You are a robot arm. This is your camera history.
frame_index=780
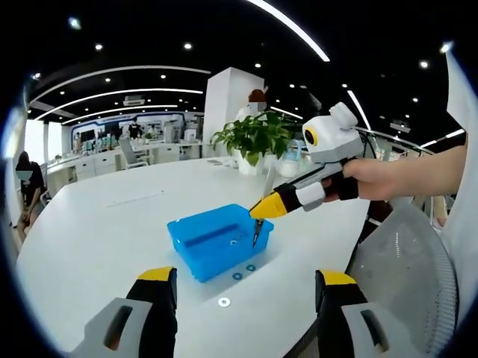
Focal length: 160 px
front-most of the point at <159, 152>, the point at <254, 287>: the point at <254, 287>
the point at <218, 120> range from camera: 290.6 cm
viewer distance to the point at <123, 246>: 24.5 cm
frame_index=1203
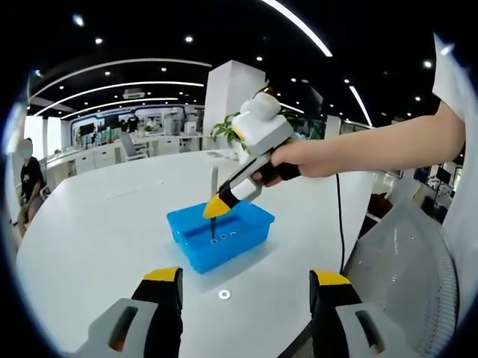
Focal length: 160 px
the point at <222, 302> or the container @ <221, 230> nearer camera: the point at <222, 302>
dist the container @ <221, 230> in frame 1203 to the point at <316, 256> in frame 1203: 19.9 cm
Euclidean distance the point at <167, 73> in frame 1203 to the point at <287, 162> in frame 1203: 479.0 cm
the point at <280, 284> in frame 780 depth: 22.2 cm
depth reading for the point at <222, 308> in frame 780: 17.4 cm
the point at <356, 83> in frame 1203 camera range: 228.0 cm
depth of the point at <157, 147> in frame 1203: 222.2 cm
